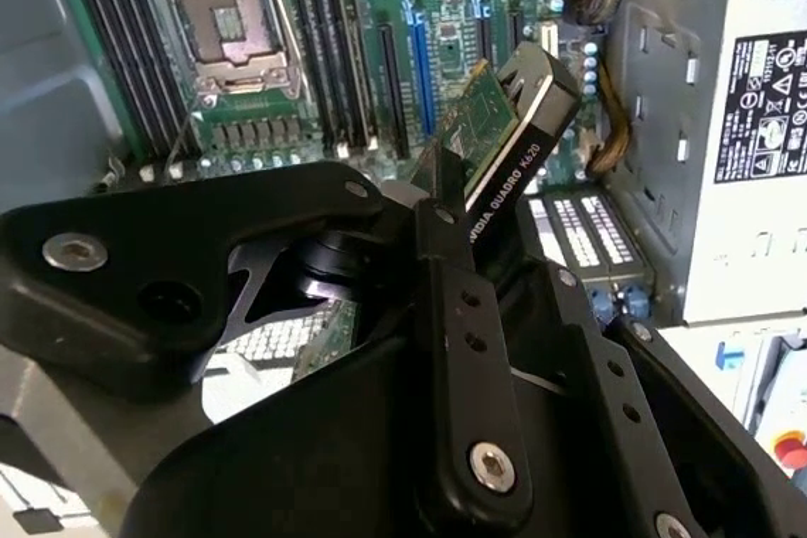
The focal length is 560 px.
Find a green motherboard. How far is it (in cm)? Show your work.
Position in the image: (272, 20)
Opposite edges: (81, 27), (578, 27)
Size in the image = 578 − 81 = 497 px
Physical size ≈ 30.7 cm
Distance = focal length × physical size / size in the image = 560 × 30.7 / 497 = 34.6 cm
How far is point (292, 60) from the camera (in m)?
0.356
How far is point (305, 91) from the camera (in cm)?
36.8
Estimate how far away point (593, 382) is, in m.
0.085
